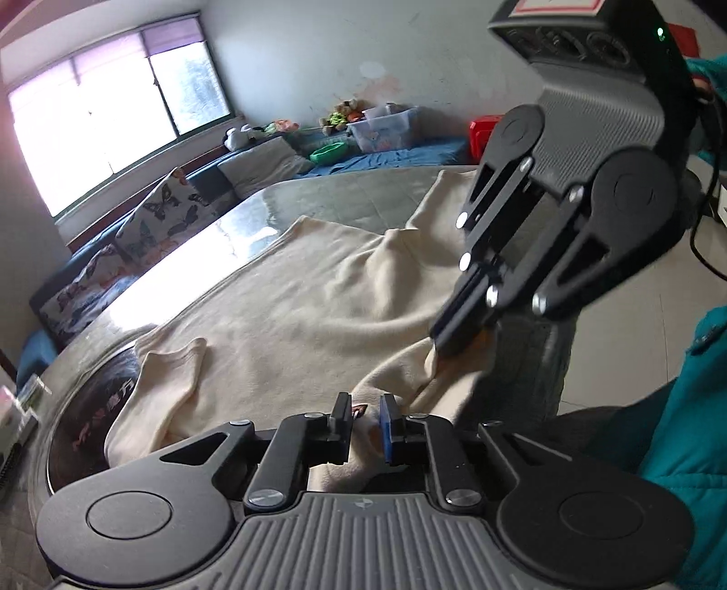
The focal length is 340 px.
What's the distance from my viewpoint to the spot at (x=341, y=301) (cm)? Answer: 27.8 cm.
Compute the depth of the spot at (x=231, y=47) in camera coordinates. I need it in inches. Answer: 84.3 in.
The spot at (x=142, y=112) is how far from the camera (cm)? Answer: 202.5 cm.
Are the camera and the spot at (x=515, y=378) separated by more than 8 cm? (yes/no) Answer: Yes.
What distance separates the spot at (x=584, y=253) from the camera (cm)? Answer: 11.8 cm.
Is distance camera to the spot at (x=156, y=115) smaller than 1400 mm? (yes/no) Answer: No.
